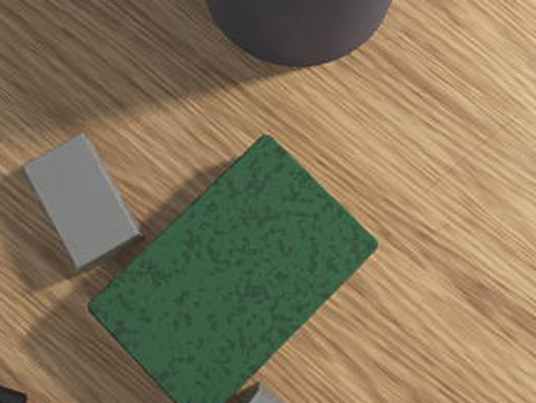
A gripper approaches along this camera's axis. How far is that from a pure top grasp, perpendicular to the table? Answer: 9 degrees
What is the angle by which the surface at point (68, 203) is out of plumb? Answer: 90 degrees
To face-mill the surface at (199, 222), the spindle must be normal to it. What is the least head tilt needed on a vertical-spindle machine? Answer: 0 degrees
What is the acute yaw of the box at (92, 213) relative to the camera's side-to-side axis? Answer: 60 degrees
